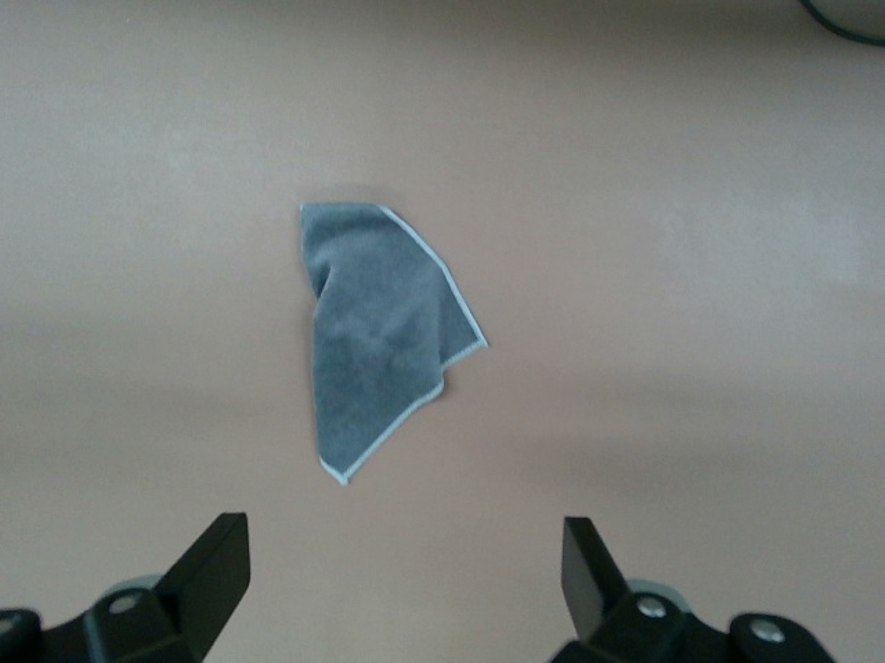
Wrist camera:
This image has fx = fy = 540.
The gap between the jaw tips and the towel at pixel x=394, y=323 is about 0.38 metres.
